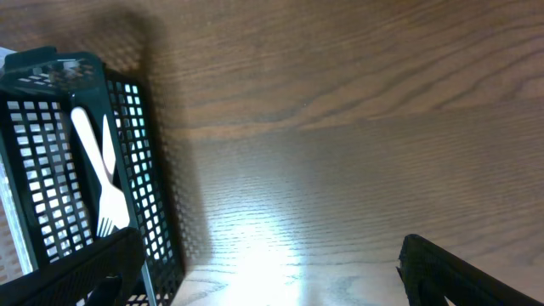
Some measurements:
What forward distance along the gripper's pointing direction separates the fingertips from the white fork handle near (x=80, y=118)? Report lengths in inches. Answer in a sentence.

In the gripper's forward direction, the gap from the tips to the white fork handle near (x=80, y=118) measures 9.8 in.

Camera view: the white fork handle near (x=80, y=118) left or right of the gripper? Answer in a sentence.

The white fork handle near (x=80, y=118) is positioned to the gripper's left.

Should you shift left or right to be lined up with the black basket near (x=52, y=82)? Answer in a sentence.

Relative to the gripper, the black basket near (x=52, y=82) is on the left.

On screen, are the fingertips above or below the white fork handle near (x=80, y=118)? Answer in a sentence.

In the picture, the fingertips are below the white fork handle near (x=80, y=118).

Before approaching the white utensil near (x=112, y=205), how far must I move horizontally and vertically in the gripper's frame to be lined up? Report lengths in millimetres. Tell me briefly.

Move 193 mm to the left and 127 mm down.

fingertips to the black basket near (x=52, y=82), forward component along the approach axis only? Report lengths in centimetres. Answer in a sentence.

In the gripper's forward direction, the gap from the tips to the black basket near (x=52, y=82) measures 22.1 cm.

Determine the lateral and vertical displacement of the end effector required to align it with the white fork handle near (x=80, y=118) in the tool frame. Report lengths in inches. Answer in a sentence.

Move the gripper 9.2 in to the left and 1.2 in down.

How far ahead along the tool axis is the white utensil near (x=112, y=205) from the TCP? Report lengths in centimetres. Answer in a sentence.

Moving straight along its axis, the tool tip reaches the level of the white utensil near (x=112, y=205) after 20.5 cm.

